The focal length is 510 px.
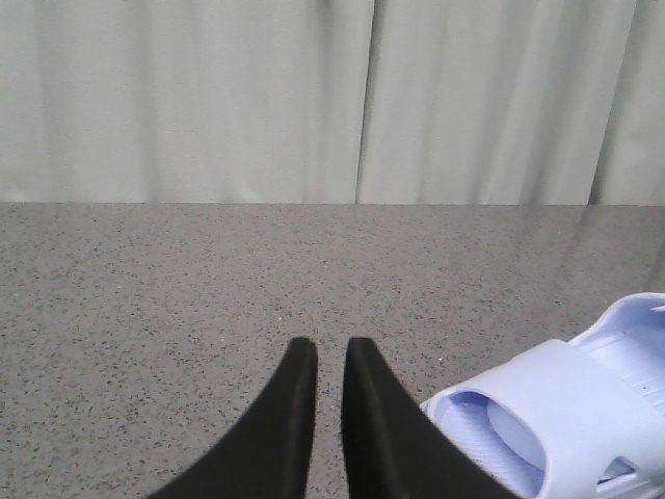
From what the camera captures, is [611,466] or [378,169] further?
[378,169]

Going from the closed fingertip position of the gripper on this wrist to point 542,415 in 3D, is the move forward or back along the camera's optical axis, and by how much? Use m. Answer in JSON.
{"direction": "forward", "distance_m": 0.154}

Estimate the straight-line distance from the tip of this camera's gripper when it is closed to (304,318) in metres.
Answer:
0.305

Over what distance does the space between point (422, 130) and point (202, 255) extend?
33.7 cm

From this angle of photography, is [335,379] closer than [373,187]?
Yes

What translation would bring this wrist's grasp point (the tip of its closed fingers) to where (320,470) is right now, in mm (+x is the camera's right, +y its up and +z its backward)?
(-6, -100, -168)

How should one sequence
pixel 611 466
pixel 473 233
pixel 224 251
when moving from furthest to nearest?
pixel 473 233, pixel 224 251, pixel 611 466

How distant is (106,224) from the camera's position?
52.6 centimetres

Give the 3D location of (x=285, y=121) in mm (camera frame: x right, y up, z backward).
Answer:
(-57, 128, -608)

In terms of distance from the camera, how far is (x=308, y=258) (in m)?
0.515

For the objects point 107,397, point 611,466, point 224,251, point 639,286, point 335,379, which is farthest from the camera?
point 639,286

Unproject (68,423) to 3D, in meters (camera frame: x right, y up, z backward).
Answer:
(-0.149, -0.110, -0.292)

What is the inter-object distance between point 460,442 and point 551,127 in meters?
0.591

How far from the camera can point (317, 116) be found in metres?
0.630

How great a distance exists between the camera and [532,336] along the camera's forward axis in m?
0.438

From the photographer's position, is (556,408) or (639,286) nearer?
(556,408)

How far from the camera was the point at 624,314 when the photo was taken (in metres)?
0.342

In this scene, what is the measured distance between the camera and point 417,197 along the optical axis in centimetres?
71.2

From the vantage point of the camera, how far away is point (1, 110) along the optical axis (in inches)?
19.92

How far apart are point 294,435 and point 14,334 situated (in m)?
0.355

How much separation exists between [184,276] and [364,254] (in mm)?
187

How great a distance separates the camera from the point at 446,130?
0.709m

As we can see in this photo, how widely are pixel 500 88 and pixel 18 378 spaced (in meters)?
0.626

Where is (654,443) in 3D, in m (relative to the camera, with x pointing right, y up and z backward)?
(0.166, -0.111, -0.267)

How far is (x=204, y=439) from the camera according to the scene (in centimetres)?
29.4

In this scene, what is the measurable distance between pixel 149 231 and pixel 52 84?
0.558 feet

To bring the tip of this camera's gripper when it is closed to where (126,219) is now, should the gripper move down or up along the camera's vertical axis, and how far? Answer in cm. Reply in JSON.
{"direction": "up", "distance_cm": 4.2}
